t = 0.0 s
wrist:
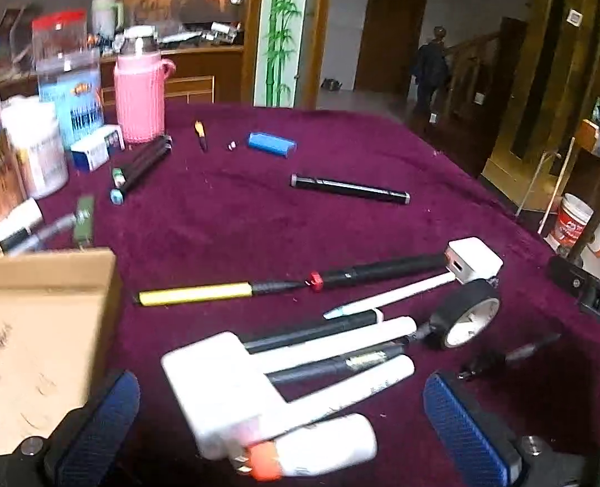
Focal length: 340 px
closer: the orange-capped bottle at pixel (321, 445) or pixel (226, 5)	the orange-capped bottle at pixel (321, 445)
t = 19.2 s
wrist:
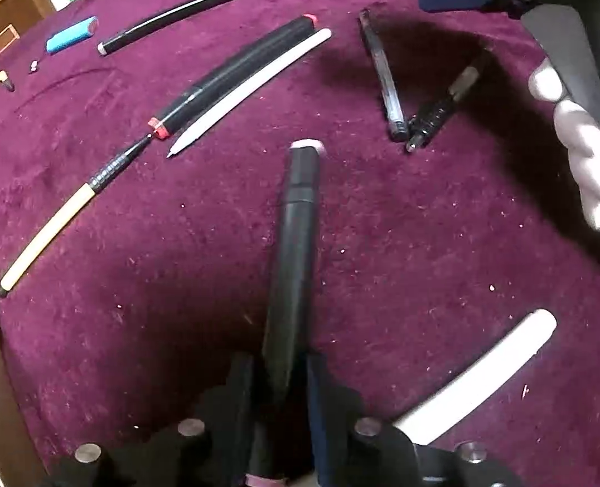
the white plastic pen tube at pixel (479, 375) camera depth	4 in
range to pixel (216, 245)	6 in
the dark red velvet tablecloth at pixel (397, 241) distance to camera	6 in
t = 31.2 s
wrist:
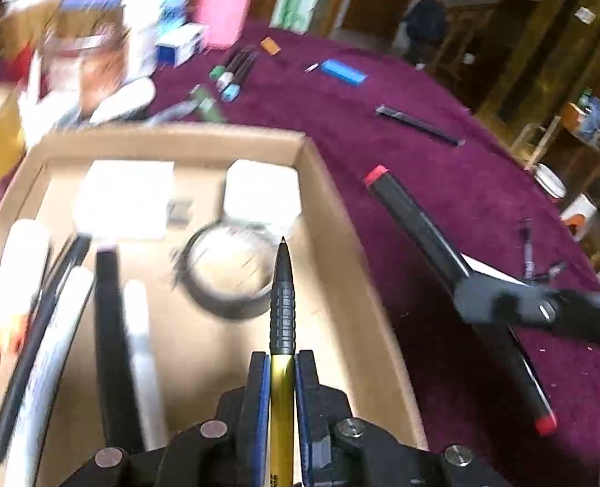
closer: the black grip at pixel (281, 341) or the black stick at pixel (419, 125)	the black grip
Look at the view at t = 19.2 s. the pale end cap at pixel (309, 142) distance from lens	7 in
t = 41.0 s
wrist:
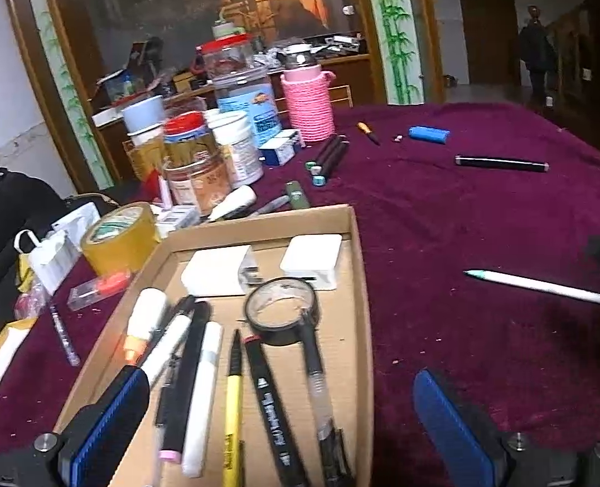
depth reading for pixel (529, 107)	104 in
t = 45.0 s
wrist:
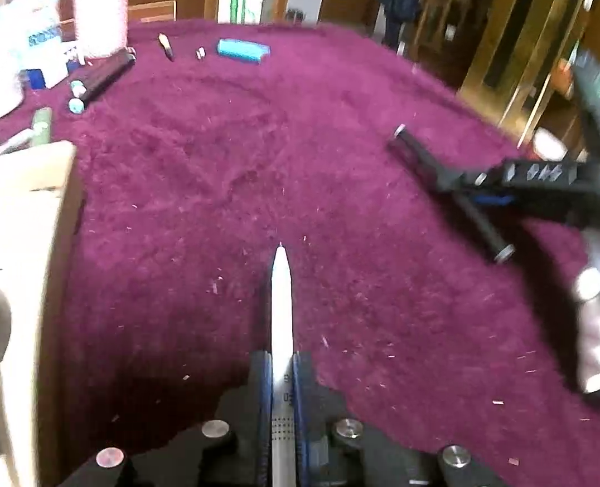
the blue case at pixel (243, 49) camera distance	16 in
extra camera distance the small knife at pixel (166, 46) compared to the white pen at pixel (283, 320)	11 in
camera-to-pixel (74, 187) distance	6 in
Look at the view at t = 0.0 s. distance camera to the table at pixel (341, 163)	19 in
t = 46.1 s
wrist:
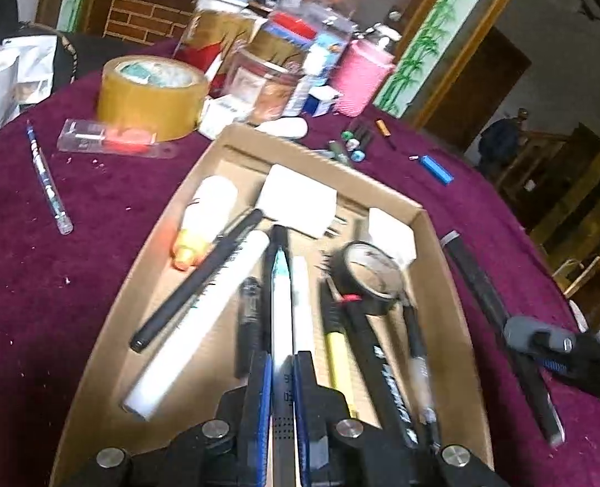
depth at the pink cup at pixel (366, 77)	21 in
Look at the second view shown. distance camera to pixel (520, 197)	6 in
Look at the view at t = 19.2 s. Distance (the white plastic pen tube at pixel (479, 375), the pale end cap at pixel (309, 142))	5 in
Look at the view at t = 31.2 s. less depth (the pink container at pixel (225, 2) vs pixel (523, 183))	the pink container at pixel (225, 2)
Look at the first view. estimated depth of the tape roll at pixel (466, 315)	8 in
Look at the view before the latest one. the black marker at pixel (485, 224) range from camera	9 in
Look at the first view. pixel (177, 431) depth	6 in
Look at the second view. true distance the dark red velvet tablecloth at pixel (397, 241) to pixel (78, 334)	6 in
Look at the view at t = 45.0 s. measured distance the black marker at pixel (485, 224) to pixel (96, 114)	14 in
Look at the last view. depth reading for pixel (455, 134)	183 in
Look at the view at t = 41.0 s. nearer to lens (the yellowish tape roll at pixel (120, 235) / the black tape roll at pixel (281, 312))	the black tape roll
